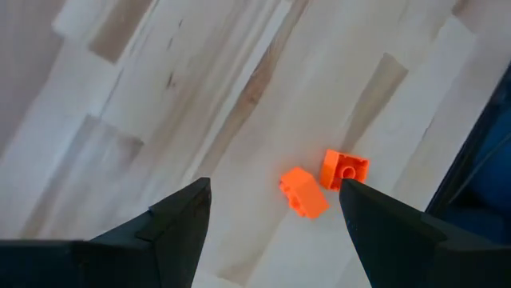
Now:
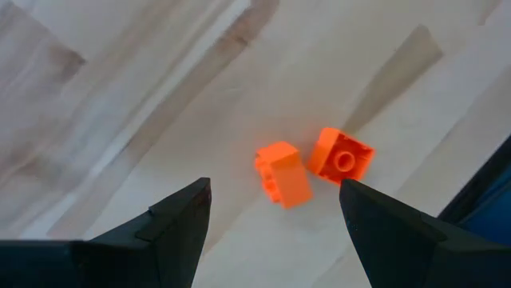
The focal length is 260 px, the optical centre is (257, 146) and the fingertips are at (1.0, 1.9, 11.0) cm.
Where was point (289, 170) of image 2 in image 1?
[307, 189]
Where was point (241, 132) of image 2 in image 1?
[265, 166]
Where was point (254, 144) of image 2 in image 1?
[276, 172]
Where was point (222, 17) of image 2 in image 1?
[234, 87]
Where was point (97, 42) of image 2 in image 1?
[149, 127]
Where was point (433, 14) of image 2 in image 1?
[394, 43]
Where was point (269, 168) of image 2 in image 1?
[292, 190]
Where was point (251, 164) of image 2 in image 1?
[277, 189]
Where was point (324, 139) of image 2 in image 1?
[329, 160]
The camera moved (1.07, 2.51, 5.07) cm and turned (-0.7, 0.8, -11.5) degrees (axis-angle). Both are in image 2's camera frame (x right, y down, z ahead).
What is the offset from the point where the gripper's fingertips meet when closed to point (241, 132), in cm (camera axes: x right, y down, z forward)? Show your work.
Same point in image 1: (265, 166)
Lens distortion: small
With the camera's turn undone = (265, 166) rotated by (0.7, -0.8, 11.5) degrees = (258, 164)
Shift in y = 164 − 132 = 32 px
Pixels from centre = 164 − 146 = 18 px
Depth = (focal length × move down − pixels from centre × move ahead) / shift = (260 × 2.51 − 18 × 5.07) / 32 = (652.6 − 91.26) / 32 = 561.34 / 32 = 17.5 cm
Right of the camera = (x − centre x) × depth / focal length = (241 − 257) × 17.5 / 260 = -1.1 cm
Down from the camera = (y − centre y) × depth / focal length = (132 − 146) × 17.5 / 260 = -0.9 cm
From the fingertips = (right, down, depth) − fingertips = (-1.1, -0.9, 17.5) − (1.0, 1.9, 11.0) = (-2.1, -2.8, 6.5) cm
Would the fingertips close on that exact spot? no
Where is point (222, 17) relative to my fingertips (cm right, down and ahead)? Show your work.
Same point in image 1: (234, 87)
Lens distortion: small
With the camera's turn undone = (234, 87) rotated by (0.7, -0.8, 11.5) degrees = (243, 80)
Shift in y = 80 − 17 = 63 px
Pixels from centre = 80 − 146 = -66 px
Depth = (focal length × move down − pixels from centre × move ahead) / shift = (260 × 2.51 − (-66) × 5.07) / 63 = (652.6 − (-334.62)) / 63 = 987.22 / 63 = 15.7 cm
Right of the camera = (x − centre x) × depth / focal length = (222 − 257) × 15.7 / 260 = -2.1 cm
Down from the camera = (y − centre y) × depth / focal length = (17 − 146) × 15.7 / 260 = -7.8 cm
From the fingertips = (right, down, depth) − fingertips = (-2.1, -7.8, 15.7) − (1.0, 1.9, 11.0) = (-3.1, -9.7, 4.7) cm
Would the fingertips close on that exact spot? no
